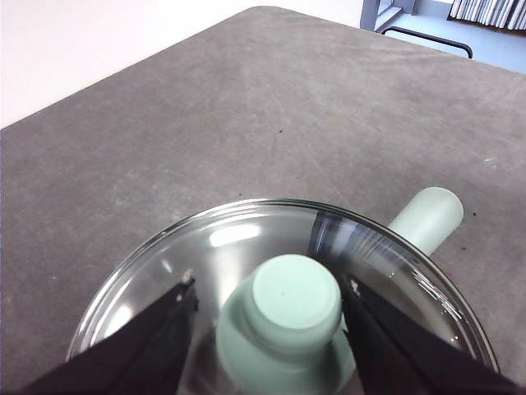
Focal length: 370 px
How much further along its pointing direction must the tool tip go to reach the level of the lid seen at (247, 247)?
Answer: about 0.063 meters
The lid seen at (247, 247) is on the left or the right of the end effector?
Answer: left
